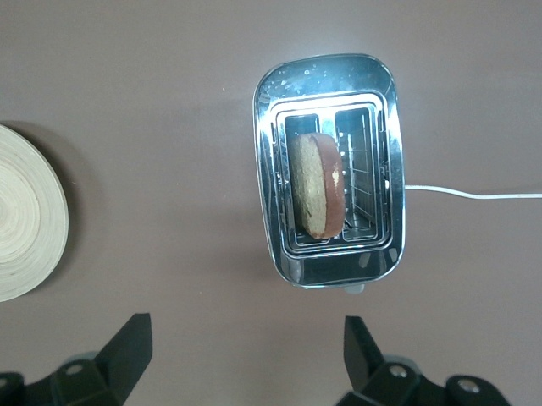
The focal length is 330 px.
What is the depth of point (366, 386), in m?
0.10
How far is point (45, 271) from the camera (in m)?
0.54
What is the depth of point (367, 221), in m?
0.40
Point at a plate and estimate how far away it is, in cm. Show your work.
Pixel: (32, 199)
Edges: (34, 147), (34, 288)
Apparent size = 288 − 147 = 141 px
Real size ≈ 23.5 cm
Depth = focal length × real size ÷ apparent size = 330 × 23.5 ÷ 141 = 55.0 cm
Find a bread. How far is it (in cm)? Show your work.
Pixel: (313, 152)
Edges: (312, 134), (323, 237)
Apparent size = √((323 − 312)² + (237 − 134)²) = 104 px
Real size ≈ 9.9 cm
Depth = focal length × real size ÷ apparent size = 330 × 9.9 ÷ 104 = 31.4 cm
